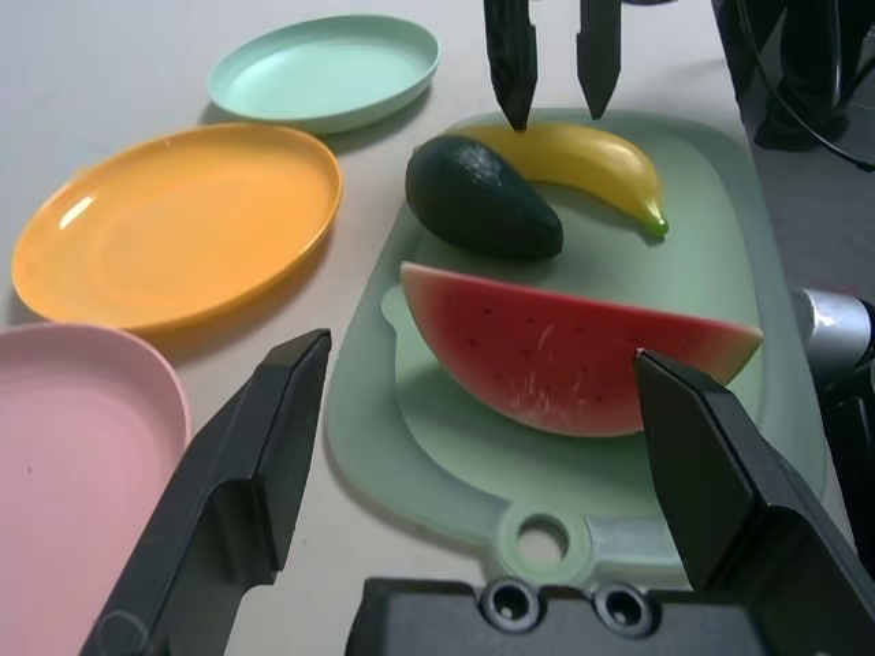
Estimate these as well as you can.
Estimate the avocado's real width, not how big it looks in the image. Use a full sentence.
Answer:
The span of the avocado from edge to edge is 51 millimetres.
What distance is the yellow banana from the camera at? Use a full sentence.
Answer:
Along the camera's viewing axis, the yellow banana is 330 millimetres out.
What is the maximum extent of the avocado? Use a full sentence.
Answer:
The longest measurement of the avocado is around 95 millimetres.
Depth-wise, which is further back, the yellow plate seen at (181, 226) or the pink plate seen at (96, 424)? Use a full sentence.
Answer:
Of the yellow plate seen at (181, 226) and the pink plate seen at (96, 424), the one farther from the camera is the yellow plate.
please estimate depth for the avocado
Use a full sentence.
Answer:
The avocado lies at roughly 285 millimetres from the camera.
